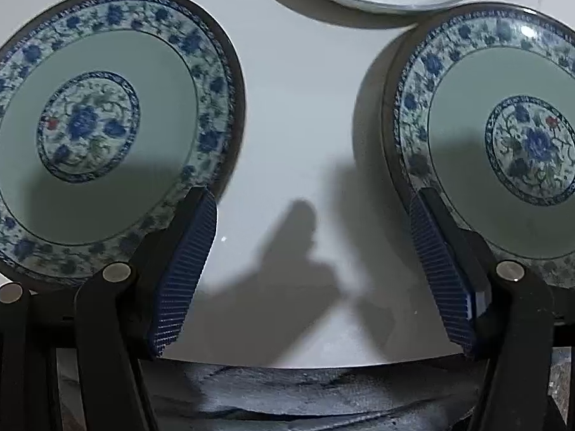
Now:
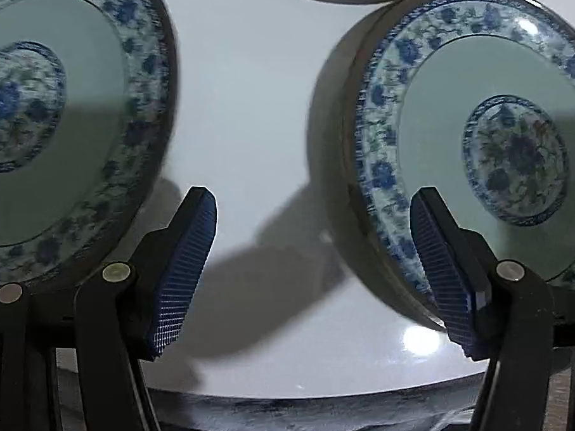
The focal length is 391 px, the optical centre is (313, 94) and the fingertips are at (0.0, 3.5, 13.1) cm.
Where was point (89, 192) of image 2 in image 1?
[168, 193]
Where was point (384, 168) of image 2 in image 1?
[419, 159]
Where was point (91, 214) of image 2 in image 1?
[171, 211]
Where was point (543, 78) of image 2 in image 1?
[552, 79]
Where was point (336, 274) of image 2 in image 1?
[381, 257]
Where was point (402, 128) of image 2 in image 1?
[431, 128]
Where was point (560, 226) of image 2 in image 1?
out of view
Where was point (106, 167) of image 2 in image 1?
[183, 171]
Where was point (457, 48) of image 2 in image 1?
[474, 59]
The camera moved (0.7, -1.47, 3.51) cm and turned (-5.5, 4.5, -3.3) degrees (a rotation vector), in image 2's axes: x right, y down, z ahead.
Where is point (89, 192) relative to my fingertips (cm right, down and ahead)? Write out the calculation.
In image 1: (168, 193)
Lens distortion: too large to triangulate
Depth ≈ 14.5 cm
Right of the camera ≈ -9.7 cm
Down from the camera ≈ 4.2 cm
Offset = (right, down, depth) - fingertips = (-9.7, 4.2, 14.5) - (0.0, 3.5, 13.1) = (-9.7, 0.7, 1.4) cm
Between the fingers? no
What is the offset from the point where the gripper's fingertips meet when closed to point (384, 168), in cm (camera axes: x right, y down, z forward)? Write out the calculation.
In image 1: (419, 159)
Lens distortion: small
Without the rotation = (419, 159) rotated by (5.5, -4.5, 3.3) degrees = (383, 125)
Disparity in y = 125 - 168 = -43 px
Pixels from centre = 125 - 94 = 31 px
Depth = (focal length * move down - pixels from centre * move ahead) / disparity = (391 * (-1.47) - 31 * 3.51) / (-43) = (-574.77 - 108.81) / (-43) = -683.58 / (-43) = 15.9 cm
Right of the camera = (x - centre x) * depth / focal length = (384 - 313) * 15.9 / 391 = 2.9 cm
Down from the camera = (y - centre y) * depth / focal length = (168 - 94) * 15.9 / 391 = 3.0 cm
Offset = (right, down, depth) - fingertips = (2.9, 3.0, 15.9) - (0.0, 3.5, 13.1) = (2.9, -0.5, 2.8) cm
Between the fingers? no
